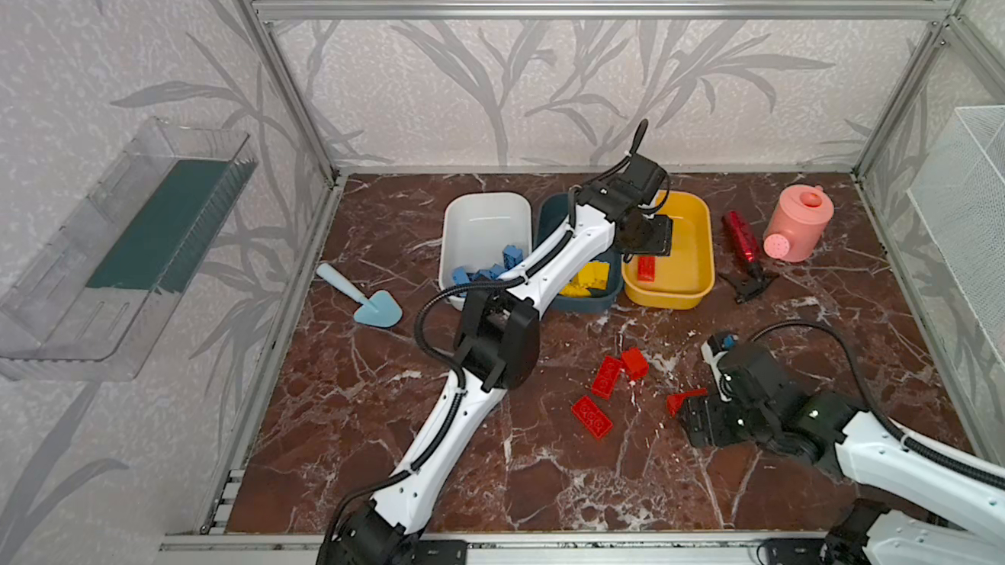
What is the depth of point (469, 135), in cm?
120.3
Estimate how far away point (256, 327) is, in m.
1.01
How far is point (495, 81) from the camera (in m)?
1.10
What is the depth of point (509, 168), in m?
1.27
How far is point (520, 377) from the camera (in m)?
0.68
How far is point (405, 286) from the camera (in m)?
1.04
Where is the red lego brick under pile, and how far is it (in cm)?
(598, 425), 86.3 cm
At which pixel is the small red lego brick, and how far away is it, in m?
(636, 365), 0.919 m
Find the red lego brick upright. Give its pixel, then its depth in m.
(610, 369), 0.918 m
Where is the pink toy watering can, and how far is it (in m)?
(801, 214), 1.002 m
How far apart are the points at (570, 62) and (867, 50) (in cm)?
55.8
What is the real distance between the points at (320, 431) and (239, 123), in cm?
53.5
